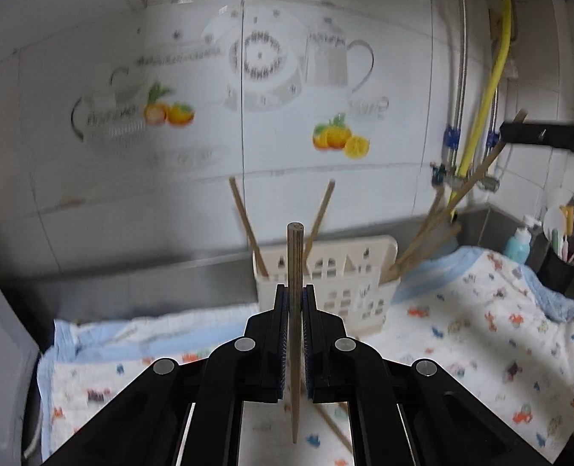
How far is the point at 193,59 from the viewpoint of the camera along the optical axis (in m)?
0.254

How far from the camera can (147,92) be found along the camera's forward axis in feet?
0.835

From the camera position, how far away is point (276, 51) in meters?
0.279

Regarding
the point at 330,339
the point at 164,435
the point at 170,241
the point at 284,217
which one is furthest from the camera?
the point at 284,217

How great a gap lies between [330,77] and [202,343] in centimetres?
42.9

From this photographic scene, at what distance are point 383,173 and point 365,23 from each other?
0.256 meters

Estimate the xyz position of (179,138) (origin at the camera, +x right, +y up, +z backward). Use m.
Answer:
(-0.137, 0.118, -0.298)

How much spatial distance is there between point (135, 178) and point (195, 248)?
138 millimetres

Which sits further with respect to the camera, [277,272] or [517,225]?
[517,225]

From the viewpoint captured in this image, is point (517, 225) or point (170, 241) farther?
point (517, 225)

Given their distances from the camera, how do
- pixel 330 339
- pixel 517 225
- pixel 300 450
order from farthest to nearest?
pixel 517 225 > pixel 300 450 > pixel 330 339

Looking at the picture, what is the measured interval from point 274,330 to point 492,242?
738 mm

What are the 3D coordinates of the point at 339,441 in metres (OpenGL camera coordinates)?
(0.059, -0.247, -0.235)

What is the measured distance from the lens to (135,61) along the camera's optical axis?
0.229m

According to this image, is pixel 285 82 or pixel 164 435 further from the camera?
pixel 285 82

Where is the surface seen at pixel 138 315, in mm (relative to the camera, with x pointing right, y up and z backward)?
(-243, -135, -365)

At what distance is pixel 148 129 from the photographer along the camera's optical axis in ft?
0.914

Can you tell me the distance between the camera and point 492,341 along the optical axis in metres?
0.326

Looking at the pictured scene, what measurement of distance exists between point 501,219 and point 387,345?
0.488 meters

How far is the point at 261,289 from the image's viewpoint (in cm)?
29.6

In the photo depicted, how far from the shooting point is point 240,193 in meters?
0.362

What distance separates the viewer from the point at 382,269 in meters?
0.376

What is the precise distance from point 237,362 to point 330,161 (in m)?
0.354
